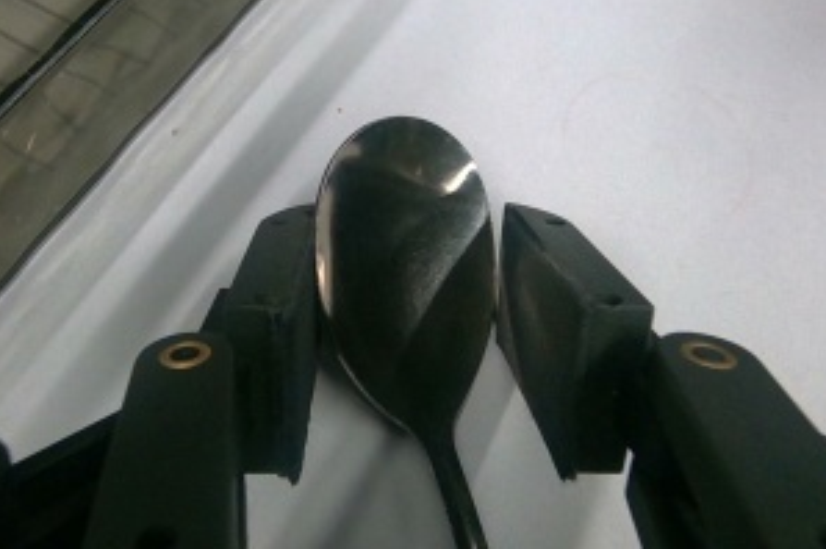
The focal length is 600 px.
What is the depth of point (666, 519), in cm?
6.3
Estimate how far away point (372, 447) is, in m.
0.099
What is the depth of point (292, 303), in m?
0.073
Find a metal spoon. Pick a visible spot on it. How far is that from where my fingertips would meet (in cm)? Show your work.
Where the fingertips would meet: pixel (412, 250), depth ~ 11.2 cm
Metal spoon: pixel (403, 228), depth ~ 9.0 cm
Ahead = object depth - fingertip depth = 9.0 - 11.2 = -2.2 cm
Right of the fingertips ~ -0.3 cm
Down from the fingertips ~ -0.5 cm
Distance = sqrt(ahead**2 + right**2 + down**2) = sqrt((-2.2)**2 + (-0.3)**2 + (-0.5)**2) = 2.3 cm
